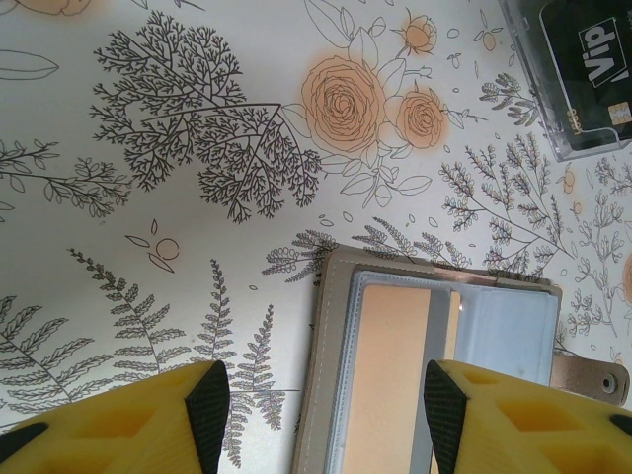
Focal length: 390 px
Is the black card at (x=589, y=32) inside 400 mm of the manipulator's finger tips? yep
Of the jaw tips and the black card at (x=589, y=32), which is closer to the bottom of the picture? the jaw tips
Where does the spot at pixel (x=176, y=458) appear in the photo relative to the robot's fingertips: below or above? below
